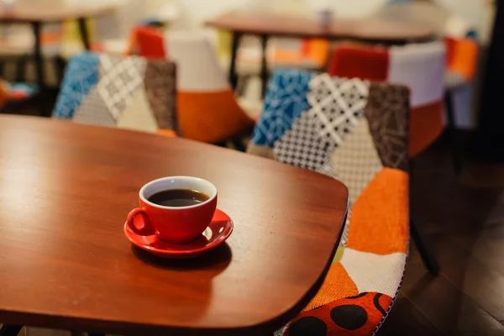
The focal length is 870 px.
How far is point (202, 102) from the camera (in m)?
3.642
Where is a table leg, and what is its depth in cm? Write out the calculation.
Pixel: (39, 67)
Endpoints: (36, 22), (43, 115)
Apparent size = sqrt((43 - 36)**2 + (115 - 22)**2) = 93 px
True size ~ 50.9 cm
Depth = focal length * true size / apparent size = 870 * 50.9 / 93 = 476.2 cm
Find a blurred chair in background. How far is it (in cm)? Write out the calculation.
Pixel: (458, 81)
Endpoints: (456, 170), (469, 33)
Apparent size = sqrt((469 - 456)**2 + (170 - 33)**2) = 138 px
True size ~ 69.8 cm
Depth = focal length * true size / apparent size = 870 * 69.8 / 138 = 440.0 cm
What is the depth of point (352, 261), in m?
2.515
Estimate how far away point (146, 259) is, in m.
2.023
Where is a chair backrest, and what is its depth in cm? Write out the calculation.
Pixel: (119, 92)
Endpoints: (61, 86), (175, 99)
Apparent size = sqrt((175 - 61)**2 + (99 - 86)**2) = 115 px
True size ~ 37.9 cm
Depth = focal length * true size / apparent size = 870 * 37.9 / 115 = 286.7 cm
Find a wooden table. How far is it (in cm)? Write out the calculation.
Pixel: (315, 31)
Endpoints: (206, 24), (433, 29)
Apparent size = sqrt((433 - 206)**2 + (29 - 24)**2) = 227 px
True size ~ 110.0 cm
Depth = focal length * true size / apparent size = 870 * 110.0 / 227 = 421.6 cm
